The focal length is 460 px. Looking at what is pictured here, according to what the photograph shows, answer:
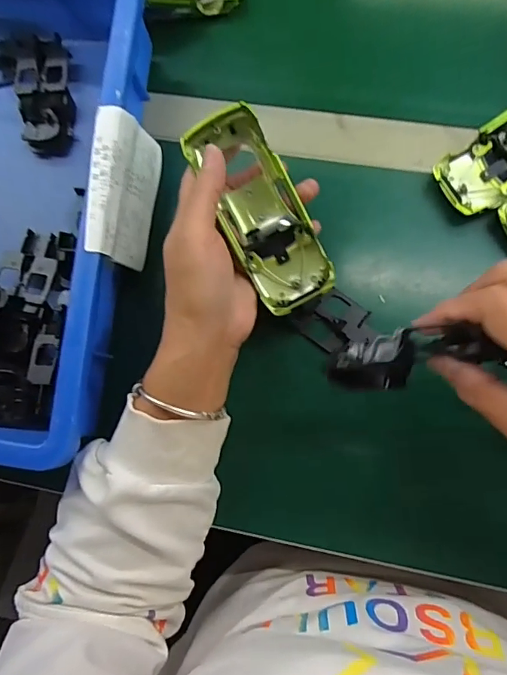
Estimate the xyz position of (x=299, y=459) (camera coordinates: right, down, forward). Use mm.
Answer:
(38, 101, 373)

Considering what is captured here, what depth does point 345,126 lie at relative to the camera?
1.249 ft

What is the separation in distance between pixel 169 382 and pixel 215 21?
0.332 m

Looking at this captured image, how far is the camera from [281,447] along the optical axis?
1.217 feet

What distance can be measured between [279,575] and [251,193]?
0.302 metres

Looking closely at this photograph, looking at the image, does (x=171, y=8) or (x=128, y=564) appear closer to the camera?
(x=128, y=564)

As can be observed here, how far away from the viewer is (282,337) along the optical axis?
1.179ft

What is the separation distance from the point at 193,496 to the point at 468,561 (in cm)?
22.3

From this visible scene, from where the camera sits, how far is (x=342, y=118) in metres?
0.378

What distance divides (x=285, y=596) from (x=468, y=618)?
12.5 centimetres

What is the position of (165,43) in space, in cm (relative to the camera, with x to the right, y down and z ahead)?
(-7.6, -25.3, 40.1)

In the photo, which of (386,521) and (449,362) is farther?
(386,521)

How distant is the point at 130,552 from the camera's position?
286 mm

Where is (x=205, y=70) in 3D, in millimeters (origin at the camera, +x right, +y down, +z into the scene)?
(-44, -244, 425)

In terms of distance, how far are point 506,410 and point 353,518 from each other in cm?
18.5

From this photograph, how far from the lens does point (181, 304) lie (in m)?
0.272

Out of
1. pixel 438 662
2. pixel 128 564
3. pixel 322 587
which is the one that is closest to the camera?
pixel 438 662

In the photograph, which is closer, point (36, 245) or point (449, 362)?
point (449, 362)

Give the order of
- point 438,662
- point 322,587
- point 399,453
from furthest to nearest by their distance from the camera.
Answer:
point 399,453 > point 322,587 > point 438,662

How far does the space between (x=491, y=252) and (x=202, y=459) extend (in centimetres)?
26.8

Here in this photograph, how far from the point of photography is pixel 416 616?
0.294m

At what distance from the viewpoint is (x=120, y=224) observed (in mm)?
324

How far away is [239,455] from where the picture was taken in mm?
361
